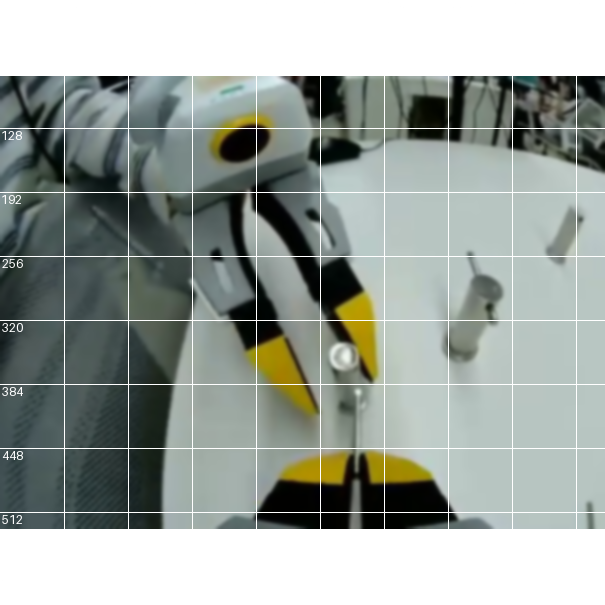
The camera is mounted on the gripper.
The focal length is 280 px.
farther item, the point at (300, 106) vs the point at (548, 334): point at (548, 334)
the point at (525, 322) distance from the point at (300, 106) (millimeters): 216
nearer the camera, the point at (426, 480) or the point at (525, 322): point at (426, 480)
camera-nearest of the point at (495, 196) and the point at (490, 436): point at (490, 436)
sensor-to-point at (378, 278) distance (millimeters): 230
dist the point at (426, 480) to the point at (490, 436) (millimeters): 101
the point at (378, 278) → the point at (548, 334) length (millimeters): 152
